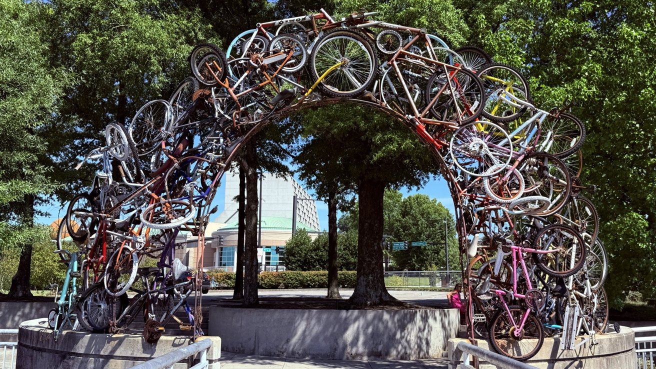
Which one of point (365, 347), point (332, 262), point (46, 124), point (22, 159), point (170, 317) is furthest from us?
point (332, 262)

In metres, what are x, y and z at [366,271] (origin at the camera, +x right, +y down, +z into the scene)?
(1.07, 2.39, 14.84)

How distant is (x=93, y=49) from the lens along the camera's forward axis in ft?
48.9

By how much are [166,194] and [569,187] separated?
610 cm

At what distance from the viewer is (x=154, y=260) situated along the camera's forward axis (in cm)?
3312

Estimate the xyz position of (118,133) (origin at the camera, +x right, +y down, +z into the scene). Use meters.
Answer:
(-3.36, -0.82, 8.66)

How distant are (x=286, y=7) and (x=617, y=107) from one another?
10314 mm

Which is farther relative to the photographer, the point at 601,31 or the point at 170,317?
the point at 601,31

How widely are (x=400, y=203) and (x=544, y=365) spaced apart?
56.1m

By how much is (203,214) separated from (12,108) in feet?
26.3

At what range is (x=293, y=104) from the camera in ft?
28.2

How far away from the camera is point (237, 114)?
336 inches

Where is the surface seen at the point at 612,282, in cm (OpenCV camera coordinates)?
(677, 234, 1283)

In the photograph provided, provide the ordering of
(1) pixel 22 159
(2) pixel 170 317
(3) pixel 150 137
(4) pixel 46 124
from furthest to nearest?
1. (4) pixel 46 124
2. (1) pixel 22 159
3. (3) pixel 150 137
4. (2) pixel 170 317

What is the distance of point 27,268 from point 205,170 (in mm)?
13536

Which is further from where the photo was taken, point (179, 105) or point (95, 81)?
point (95, 81)

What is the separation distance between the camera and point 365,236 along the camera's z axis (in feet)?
48.9

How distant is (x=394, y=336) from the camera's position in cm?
1154

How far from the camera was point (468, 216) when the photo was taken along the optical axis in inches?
332

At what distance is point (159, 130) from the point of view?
8938mm

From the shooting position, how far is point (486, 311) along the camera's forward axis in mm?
7777

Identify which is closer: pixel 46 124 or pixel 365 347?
pixel 365 347

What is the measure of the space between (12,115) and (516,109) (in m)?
11.8
